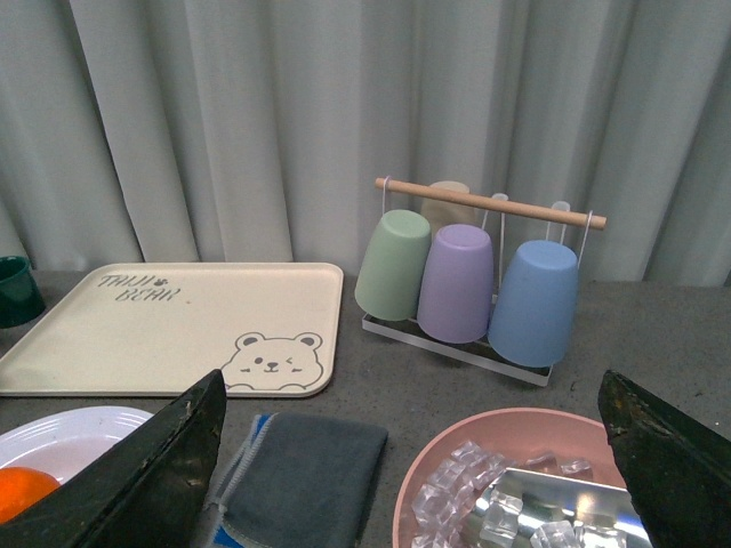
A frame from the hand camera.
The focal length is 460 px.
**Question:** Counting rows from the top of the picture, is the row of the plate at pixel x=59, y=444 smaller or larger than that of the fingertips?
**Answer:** The row number is larger for the plate at pixel x=59, y=444.

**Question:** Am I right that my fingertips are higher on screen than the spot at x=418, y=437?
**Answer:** Yes.

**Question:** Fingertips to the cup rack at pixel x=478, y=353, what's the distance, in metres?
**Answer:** 0.426 m, roughly.

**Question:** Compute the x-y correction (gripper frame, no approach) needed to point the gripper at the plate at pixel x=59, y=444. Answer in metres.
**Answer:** Aligning the claw with the plate at pixel x=59, y=444 in the gripper frame takes 0.282 m to the left and 0.260 m down.

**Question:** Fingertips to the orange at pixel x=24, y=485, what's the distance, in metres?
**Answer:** 0.368 m, roughly.

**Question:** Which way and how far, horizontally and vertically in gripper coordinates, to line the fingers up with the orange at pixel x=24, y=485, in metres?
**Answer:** In the gripper frame, pointing the fingers straight at the orange at pixel x=24, y=485 calls for a shift of 0.258 m to the left and 0.226 m down.

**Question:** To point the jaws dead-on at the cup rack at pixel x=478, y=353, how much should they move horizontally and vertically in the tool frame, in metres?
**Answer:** Go 0.115 m to the right and 0.254 m down.

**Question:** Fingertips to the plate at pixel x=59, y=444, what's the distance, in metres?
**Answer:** 0.431 m, roughly.

